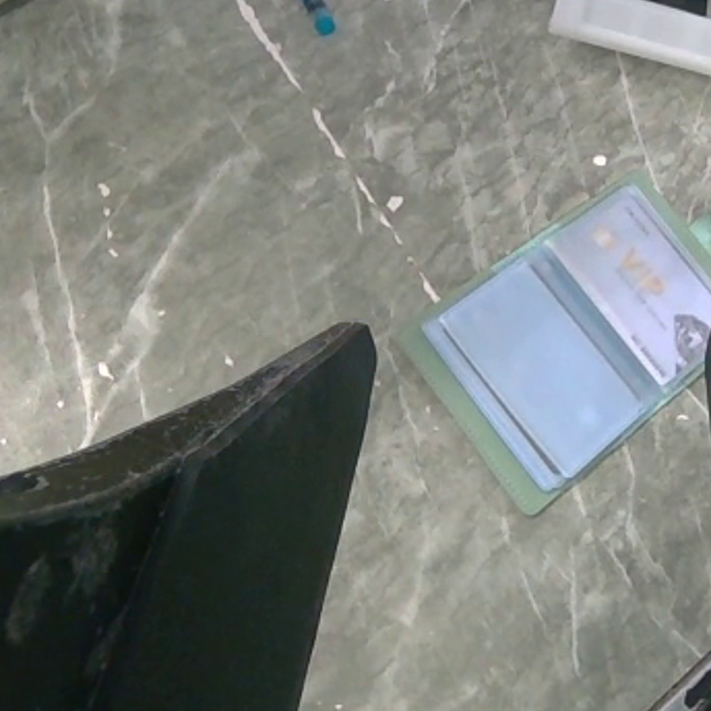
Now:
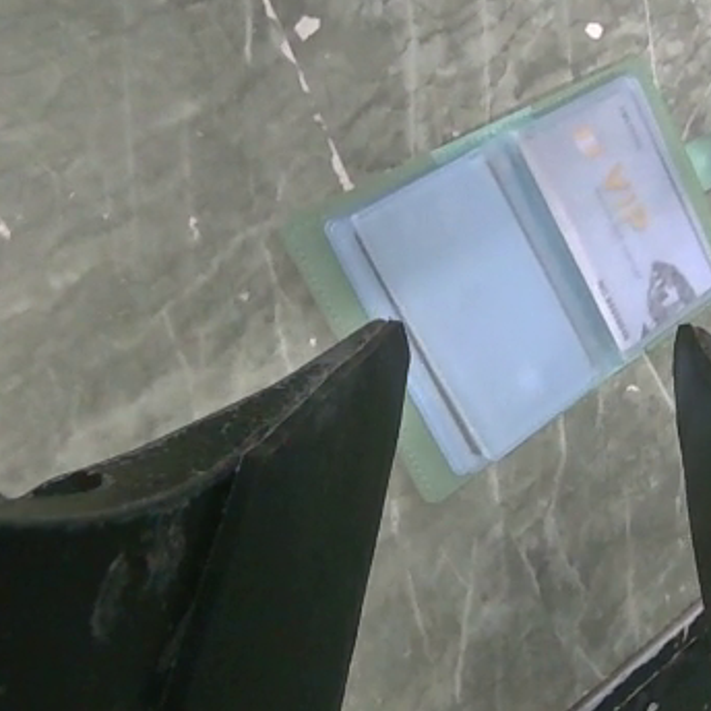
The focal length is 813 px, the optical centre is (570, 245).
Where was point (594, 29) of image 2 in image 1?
[599, 160]
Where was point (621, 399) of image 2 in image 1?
[673, 427]
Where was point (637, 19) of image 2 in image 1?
[632, 145]
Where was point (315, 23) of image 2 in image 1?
[399, 200]
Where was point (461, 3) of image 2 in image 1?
[497, 164]
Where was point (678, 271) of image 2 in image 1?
[698, 319]
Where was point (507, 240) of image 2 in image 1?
[555, 317]
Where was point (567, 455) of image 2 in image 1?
[635, 474]
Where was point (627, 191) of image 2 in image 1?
[643, 267]
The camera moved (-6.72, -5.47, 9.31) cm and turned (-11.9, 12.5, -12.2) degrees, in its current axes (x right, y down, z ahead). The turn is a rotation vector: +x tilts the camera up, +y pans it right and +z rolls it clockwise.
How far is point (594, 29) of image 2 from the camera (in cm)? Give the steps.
Match in image 1: (599, 160)
Lens distortion: small
With the camera's turn undone = (599, 160) rotated by (11.9, -12.5, 12.2) degrees = (455, -30)
Parallax in x = 455 - 594 = -139 px
Pixels from centre = 455 - 570 = -115 px
Depth = (focal length * move right - pixels from centre * move ahead) / parallax = (813 * (-6.72) - (-115) * 9.31) / (-139) = (-5463.36 - (-1070.65)) / (-139) = -4392.71 / (-139) = 31.6 cm
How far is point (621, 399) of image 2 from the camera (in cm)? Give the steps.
Match in image 1: (673, 427)
Lens distortion: small
With the camera's turn undone = (673, 427) rotated by (11.9, -12.5, 12.2) degrees = (473, 254)
Parallax in x = 473 - 621 = -148 px
Pixels from centre = 473 - 570 = -97 px
Depth = (focal length * move right - pixels from centre * move ahead) / parallax = (813 * (-6.72) - (-97) * 9.31) / (-148) = (-5463.36 - (-903.07)) / (-148) = -4560.29 / (-148) = 30.8 cm
